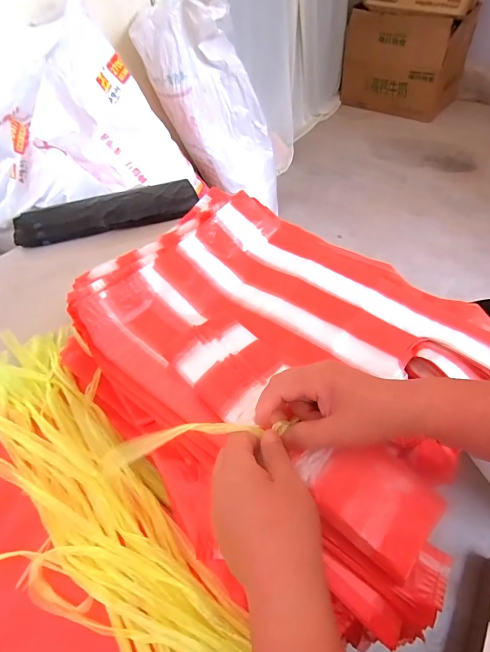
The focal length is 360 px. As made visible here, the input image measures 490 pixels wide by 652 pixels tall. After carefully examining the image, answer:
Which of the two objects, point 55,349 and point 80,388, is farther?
point 55,349

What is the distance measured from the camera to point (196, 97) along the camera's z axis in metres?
1.09

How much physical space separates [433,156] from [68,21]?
1.55m

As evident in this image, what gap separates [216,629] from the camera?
288mm

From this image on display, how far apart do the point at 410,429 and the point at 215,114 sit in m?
1.14

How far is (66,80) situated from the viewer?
890 mm

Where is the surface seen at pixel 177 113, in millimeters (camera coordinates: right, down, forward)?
(-199, -649, 1160)

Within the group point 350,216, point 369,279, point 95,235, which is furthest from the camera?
point 350,216

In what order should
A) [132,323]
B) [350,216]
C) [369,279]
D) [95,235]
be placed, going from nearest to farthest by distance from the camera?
[132,323], [369,279], [95,235], [350,216]

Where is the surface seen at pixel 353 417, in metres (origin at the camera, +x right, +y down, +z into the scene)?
(0.090, 0.076, 0.288)

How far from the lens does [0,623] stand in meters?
0.34

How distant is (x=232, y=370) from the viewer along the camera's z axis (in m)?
0.38

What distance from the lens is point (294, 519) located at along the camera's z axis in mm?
243

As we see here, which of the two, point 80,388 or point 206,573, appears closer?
point 206,573

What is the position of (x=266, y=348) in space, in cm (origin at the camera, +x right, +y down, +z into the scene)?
(2.7, 2.7, 41.6)

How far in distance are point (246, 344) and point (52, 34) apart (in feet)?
2.84

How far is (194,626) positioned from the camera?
0.29 metres

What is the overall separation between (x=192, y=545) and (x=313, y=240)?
0.45 metres

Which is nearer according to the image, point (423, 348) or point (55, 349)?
point (423, 348)

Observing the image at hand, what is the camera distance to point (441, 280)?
3.909 ft

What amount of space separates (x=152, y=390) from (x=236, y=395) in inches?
3.83

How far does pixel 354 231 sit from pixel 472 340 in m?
1.05

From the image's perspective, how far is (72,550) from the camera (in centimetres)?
33.7
